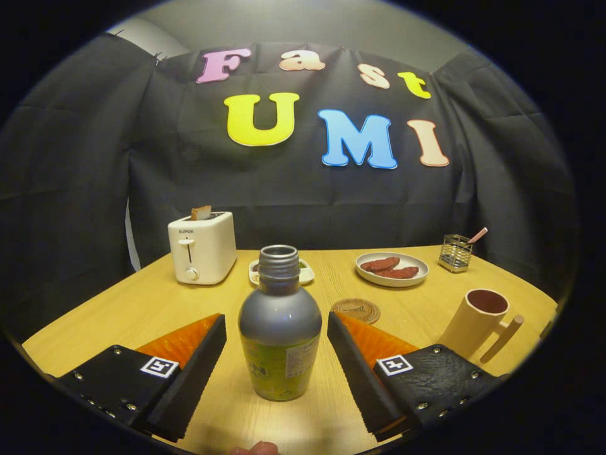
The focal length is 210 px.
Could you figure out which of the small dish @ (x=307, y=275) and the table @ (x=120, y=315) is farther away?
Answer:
the small dish
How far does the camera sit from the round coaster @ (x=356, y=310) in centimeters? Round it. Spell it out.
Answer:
thirty-four centimetres
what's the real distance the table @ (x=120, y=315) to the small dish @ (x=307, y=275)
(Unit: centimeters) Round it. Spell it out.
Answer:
forty-three centimetres
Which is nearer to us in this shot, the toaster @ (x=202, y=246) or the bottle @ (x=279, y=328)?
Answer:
the bottle
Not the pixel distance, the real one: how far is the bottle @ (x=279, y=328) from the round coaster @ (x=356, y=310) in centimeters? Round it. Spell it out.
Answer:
twenty-eight centimetres
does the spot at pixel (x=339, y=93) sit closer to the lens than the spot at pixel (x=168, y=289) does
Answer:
no
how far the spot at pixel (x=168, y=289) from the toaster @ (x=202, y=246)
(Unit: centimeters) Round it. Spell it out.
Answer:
fourteen centimetres
